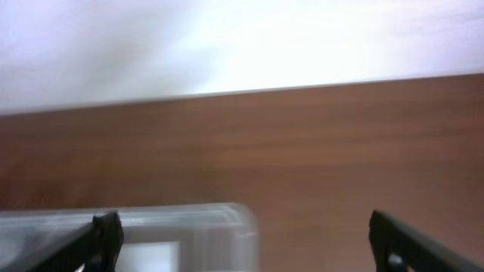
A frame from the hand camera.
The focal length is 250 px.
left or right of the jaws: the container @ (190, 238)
Aligning the TCP with the container requires a shift to the left.
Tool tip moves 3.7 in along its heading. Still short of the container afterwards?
Yes.
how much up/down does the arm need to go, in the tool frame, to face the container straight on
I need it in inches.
The gripper's vertical error to the container, expressed in its own frame, is 9.3 in down.
